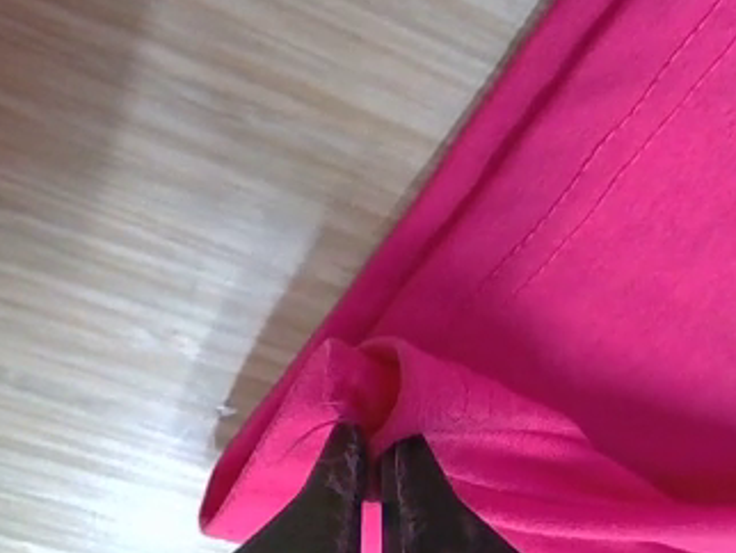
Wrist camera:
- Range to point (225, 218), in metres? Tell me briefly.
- Looking through the camera, point (225, 218) is about 0.162 m away.
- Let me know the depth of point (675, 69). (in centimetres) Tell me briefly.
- In camera coordinates, point (675, 69) has a depth of 14.6 cm.
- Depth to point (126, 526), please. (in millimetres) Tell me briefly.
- The range from the camera to point (126, 526) is 204 mm.
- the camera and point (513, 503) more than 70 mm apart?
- Yes.
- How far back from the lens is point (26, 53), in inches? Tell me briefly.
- From the viewpoint of this photo, point (26, 53) is 5.7 in away.
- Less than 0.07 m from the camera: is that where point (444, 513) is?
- No.
